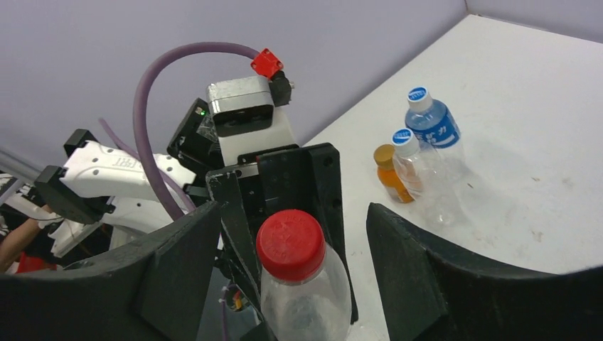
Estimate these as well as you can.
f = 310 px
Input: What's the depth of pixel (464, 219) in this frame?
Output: around 50.7 cm
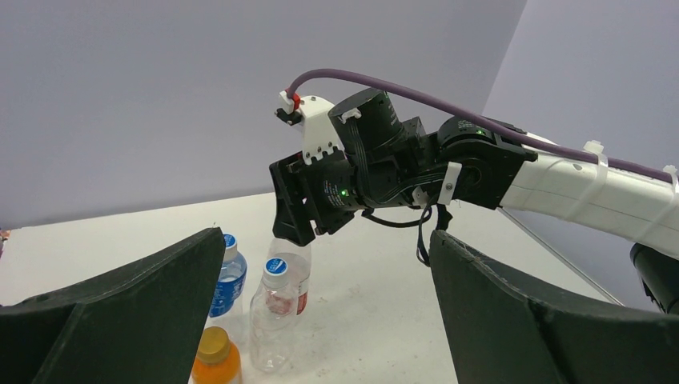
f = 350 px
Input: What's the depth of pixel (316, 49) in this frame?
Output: around 71.1 cm
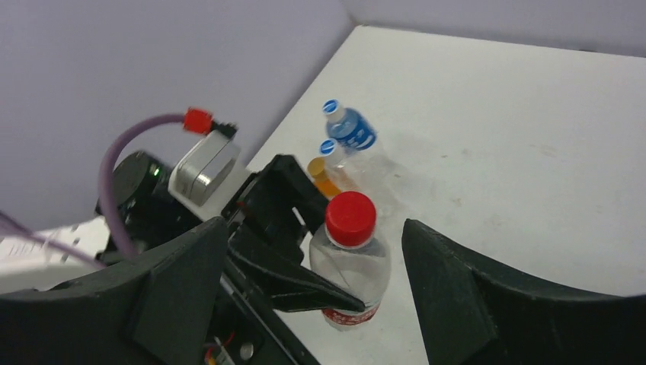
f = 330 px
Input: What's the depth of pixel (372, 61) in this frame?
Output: around 83.5 cm
